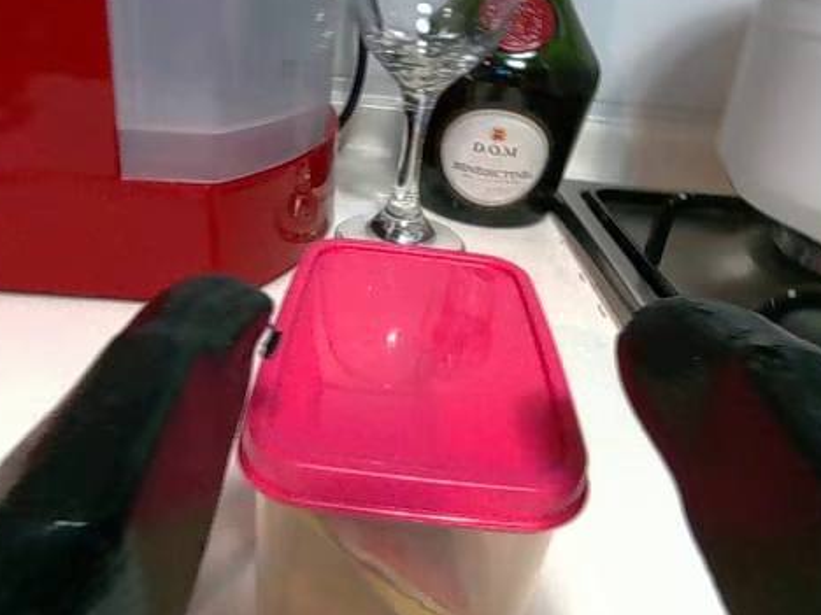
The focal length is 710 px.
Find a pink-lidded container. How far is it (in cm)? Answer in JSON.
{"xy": [413, 452], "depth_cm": 11.4}
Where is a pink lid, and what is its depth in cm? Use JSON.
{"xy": [413, 396], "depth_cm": 12.7}
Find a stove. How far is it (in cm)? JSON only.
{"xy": [790, 365], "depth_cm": 7.3}
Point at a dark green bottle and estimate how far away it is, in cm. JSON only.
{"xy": [506, 125], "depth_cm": 35.2}
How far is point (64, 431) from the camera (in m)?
0.064
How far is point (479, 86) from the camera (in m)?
0.343
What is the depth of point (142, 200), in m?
0.257
